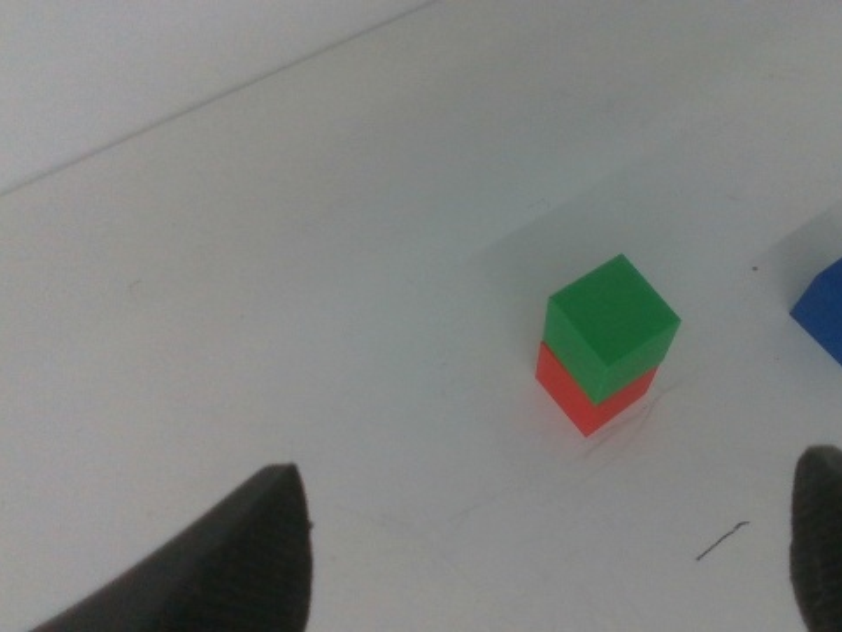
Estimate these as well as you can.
Query: Can you estimate how wide the green cube actually is, in millimetres? No need to be exact. Reply in plain English.
Result: It's about 61 millimeters across.
